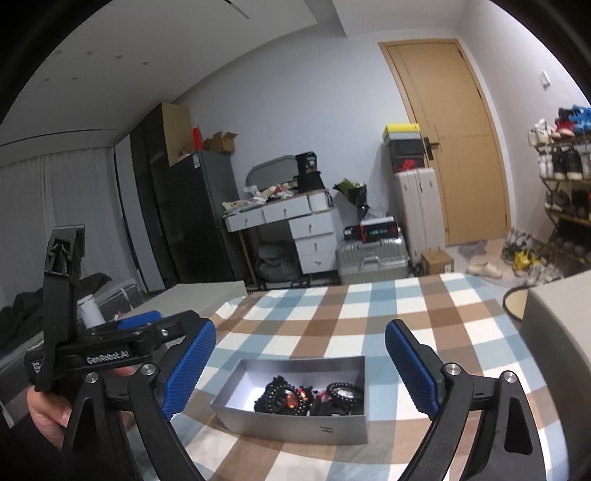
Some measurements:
In this picture, how far from the camera is point (x=239, y=162), in centimeters?
Answer: 222 cm from the camera.
need distance point (x=371, y=123) to point (x=468, y=278)
I need it in centimeters.
Answer: I get 179 cm.
Which is farther away in this picture, point (x=259, y=274) or point (x=468, y=278)?
Answer: The more distant is point (x=259, y=274).
Tell me the distance from the viewpoint to point (x=185, y=244). I need it in centimeters.
Answer: Maybe 221 cm.
